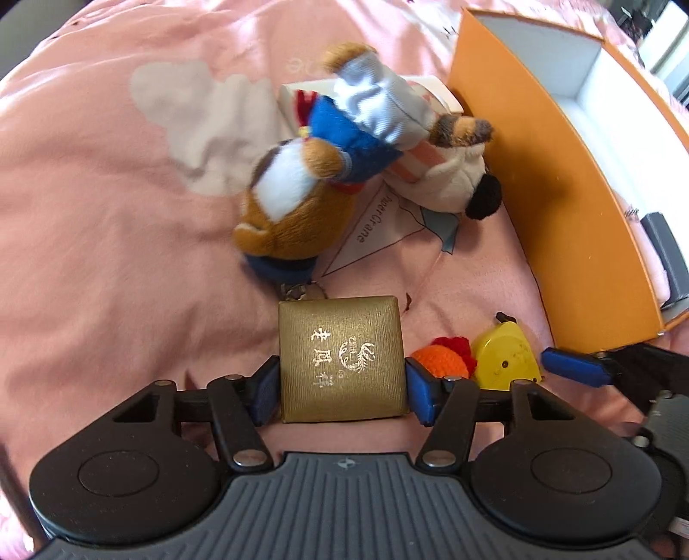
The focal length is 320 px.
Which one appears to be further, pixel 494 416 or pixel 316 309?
pixel 316 309

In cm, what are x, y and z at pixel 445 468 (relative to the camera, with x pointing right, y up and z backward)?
(2.1, -3.7, -5.7)

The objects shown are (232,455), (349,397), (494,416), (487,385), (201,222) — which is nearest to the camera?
(232,455)

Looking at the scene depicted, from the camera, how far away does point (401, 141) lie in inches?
5.15

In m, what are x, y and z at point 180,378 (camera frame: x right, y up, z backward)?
(-0.072, -0.039, -0.123)

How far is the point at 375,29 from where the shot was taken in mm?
276

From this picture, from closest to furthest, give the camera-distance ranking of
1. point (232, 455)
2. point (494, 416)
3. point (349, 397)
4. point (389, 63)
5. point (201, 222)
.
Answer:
point (232, 455), point (494, 416), point (349, 397), point (201, 222), point (389, 63)

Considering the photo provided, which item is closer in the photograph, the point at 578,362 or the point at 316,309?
the point at 316,309

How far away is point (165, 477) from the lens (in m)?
0.049

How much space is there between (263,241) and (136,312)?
68mm

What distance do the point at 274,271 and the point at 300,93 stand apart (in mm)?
94

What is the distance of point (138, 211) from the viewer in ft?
0.415

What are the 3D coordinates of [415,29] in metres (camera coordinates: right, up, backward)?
(0.083, 0.307, -0.284)

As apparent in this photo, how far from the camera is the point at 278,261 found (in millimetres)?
169

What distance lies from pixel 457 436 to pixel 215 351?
116mm

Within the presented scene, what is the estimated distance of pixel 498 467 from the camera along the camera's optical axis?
0.174 ft

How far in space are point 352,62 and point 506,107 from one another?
17.4 cm

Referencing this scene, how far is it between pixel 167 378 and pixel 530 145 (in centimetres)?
27.3

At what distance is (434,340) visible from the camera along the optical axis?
0.212 m

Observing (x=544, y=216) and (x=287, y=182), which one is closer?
(x=287, y=182)

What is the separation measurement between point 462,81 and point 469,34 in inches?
2.17

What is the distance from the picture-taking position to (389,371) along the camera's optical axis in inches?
5.24

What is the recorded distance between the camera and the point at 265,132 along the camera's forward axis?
20.0cm
